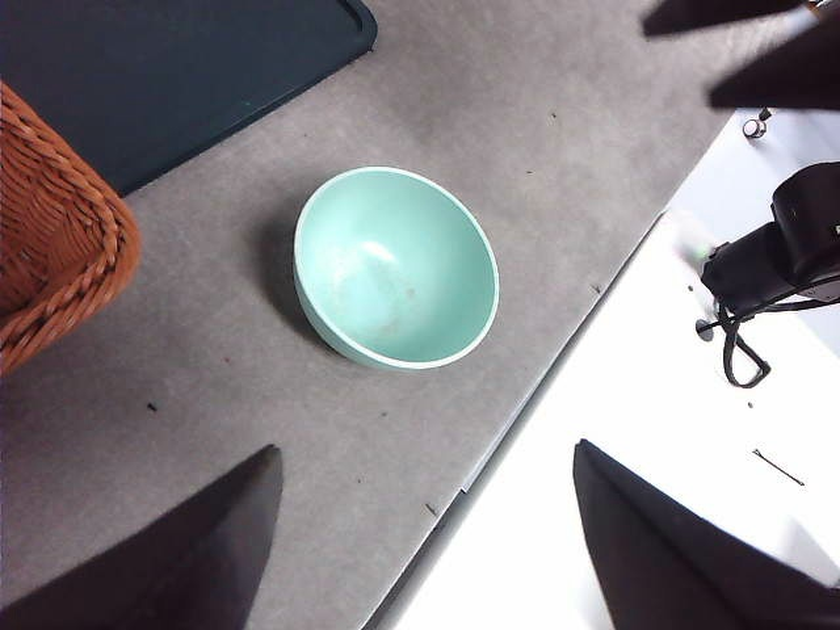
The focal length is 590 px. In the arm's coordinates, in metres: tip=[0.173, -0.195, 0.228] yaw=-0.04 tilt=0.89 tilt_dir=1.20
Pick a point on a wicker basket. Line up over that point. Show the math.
Wicker basket: pixel (68, 232)
Going straight down, the gripper lands at: (274, 553)
Gap right in the image ~ -0.114 m
Gap up in the image ~ 0.126 m
Image right, in the arm's axes = (cos(yaw), sin(yaw)) = (cos(-0.04), sin(-0.04)) = (0.999, -0.040)
Image up, in the arm's axes = (-sin(yaw), cos(yaw)) = (0.040, 0.999)
Move = gap right * image right + gap up * image up = -0.114 * (0.999, -0.040) + 0.126 * (0.040, 0.999) = (-0.109, 0.130) m
New position = tip + move = (0.173, -0.195) + (-0.109, 0.130) = (0.064, -0.065) m
Distance to move = sqrt((-0.109)**2 + 0.130**2) = 0.170 m
Lined up before moving (within 0.02 m)? 0.170 >= 0.02, so no
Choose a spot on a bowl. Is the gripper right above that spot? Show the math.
Bowl: pixel (395, 263)
Going straight down, the gripper lands at: (274, 553)
Gap right in the image ~ 0.052 m
Gap up in the image ~ 0.170 m
Image right, in the arm's axes = (cos(yaw), sin(yaw)) = (cos(-0.04), sin(-0.04)) = (0.999, -0.040)
Image up, in the arm's axes = (-sin(yaw), cos(yaw)) = (0.040, 0.999)
Move = gap right * image right + gap up * image up = 0.052 * (0.999, -0.040) + 0.170 * (0.040, 0.999) = (0.059, 0.168) m
New position = tip + move = (0.173, -0.195) + (0.059, 0.168) = (0.232, -0.027) m
Distance to move = sqrt(0.059**2 + 0.168**2) = 0.178 m
Lined up (within 0.02 m)? 0.178 >= 0.02, so no
